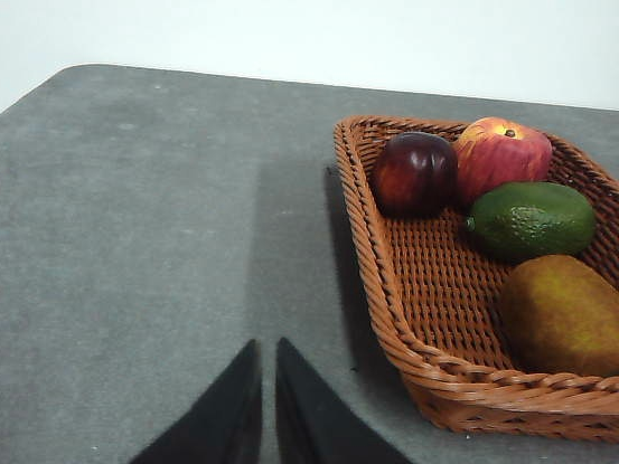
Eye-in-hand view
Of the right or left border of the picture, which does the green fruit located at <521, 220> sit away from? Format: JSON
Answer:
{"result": "left"}
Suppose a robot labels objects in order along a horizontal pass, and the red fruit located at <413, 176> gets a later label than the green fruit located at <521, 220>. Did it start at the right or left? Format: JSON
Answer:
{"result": "right"}
